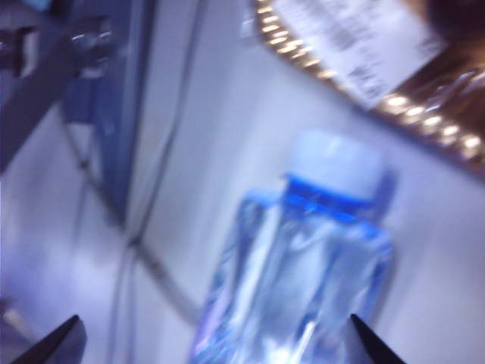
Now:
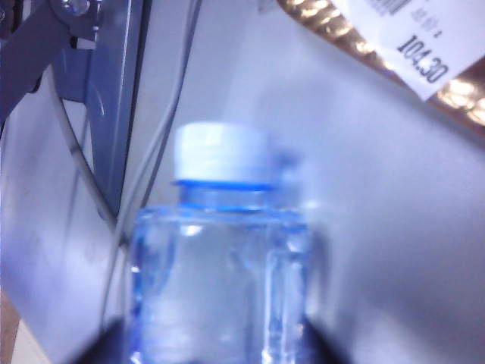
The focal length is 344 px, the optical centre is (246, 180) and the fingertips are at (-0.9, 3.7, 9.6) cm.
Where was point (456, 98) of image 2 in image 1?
[393, 108]
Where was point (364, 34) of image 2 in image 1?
[328, 64]
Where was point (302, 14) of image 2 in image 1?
[278, 50]
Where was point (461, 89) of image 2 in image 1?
[397, 102]
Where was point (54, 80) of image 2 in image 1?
[62, 106]
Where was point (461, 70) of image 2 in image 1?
[393, 88]
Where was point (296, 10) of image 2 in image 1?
[273, 48]
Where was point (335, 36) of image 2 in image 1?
[304, 67]
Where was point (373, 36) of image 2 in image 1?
[332, 66]
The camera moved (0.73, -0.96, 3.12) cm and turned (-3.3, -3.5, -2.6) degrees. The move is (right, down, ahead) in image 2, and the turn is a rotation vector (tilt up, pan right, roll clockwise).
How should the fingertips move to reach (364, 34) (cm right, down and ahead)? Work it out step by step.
Match in image 1: (328, 64)
Lens distortion: small, but the parallax is too slight for a reliable depth
Estimated depth ≈ 9.6 cm
Right of the camera = (x - centre x) · depth / focal length = (364 - 246) · 9.6 / 344 = 3.3 cm
Down from the camera = (y - centre y) · depth / focal length = (34 - 180) · 9.6 / 344 = -4.1 cm
Offset = (right, down, depth) - fingertips = (3.3, -4.1, 9.6) - (-0.9, 3.7, 9.6) = (4.2, -7.8, 0.0) cm
Between the fingers? no
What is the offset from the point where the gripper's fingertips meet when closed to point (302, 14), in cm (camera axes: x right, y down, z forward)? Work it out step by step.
Match in image 1: (278, 50)
Lens distortion: small
Without the rotation = (278, 50) rotated by (3.3, 3.5, 2.6) degrees = (307, 28)
Disparity in y = 28 - 14 = 14 px
Pixels from centre = 28 - 180 = -152 px
Depth = (focal length · move down - pixels from centre · move ahead) / disparity = (344 · (-0.96) - (-152) · 3.12) / 14 = (-330.24 - (-474.24)) / 14 = 144 / 14 = 10.3 cm
Right of the camera = (x - centre x) · depth / focal length = (302 - 246) · 10.3 / 344 = 1.7 cm
Down from the camera = (y - centre y) · depth / focal length = (14 - 180) · 10.3 / 344 = -5.0 cm
Offset = (right, down, depth) - fingertips = (1.7, -5.0, 10.3) - (-0.9, 3.7, 9.6) = (2.6, -8.7, 0.7) cm
Between the fingers? no
